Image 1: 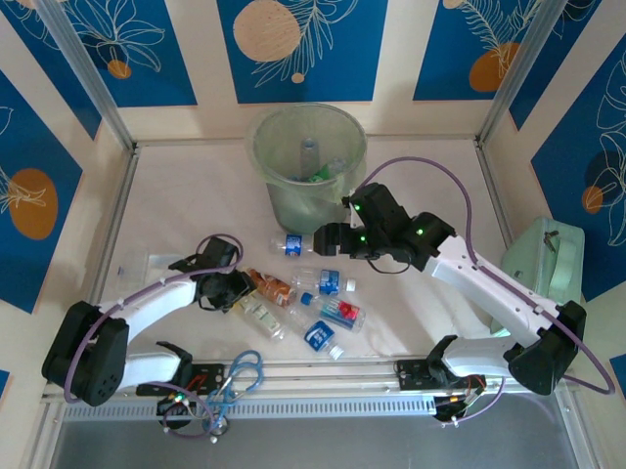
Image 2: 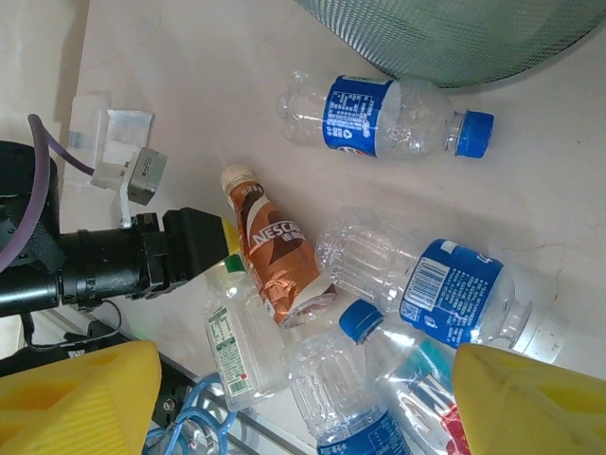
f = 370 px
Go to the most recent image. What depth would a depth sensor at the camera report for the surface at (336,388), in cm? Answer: The surface at (336,388) sits about 27.4 cm away.
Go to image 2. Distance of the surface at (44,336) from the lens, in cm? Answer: I'd estimate 60.9 cm.
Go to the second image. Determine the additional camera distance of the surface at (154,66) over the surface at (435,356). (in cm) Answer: I'd say 21.6 cm.
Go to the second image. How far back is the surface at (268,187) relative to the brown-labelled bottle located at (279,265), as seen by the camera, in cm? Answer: It's 7.9 cm farther away.
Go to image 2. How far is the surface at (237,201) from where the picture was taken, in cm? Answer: That's 34.4 cm.
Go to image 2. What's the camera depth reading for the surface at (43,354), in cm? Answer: Estimated at 38.4 cm.
